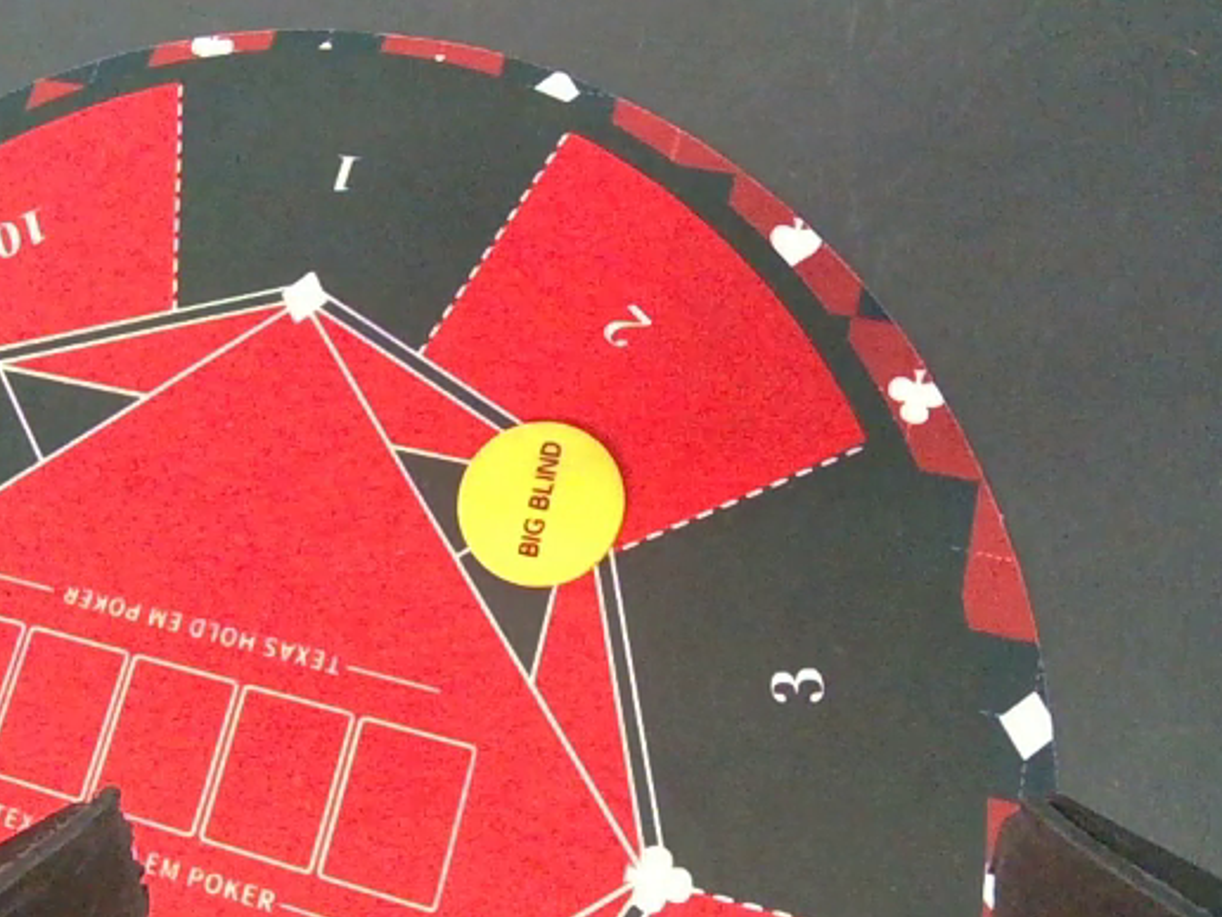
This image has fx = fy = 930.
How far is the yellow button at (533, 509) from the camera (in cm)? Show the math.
Real size ≈ 4.9 cm
Edge pixels: (481, 562), (600, 443)
Size in the image = √((600 − 481)² + (562 − 443)²) = 168 px
Distance = focal length × real size / size in the image = 930 × 4.9 / 168 = 27.1 cm
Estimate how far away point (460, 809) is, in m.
0.256
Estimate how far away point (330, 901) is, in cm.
25.6
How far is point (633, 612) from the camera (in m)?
0.261
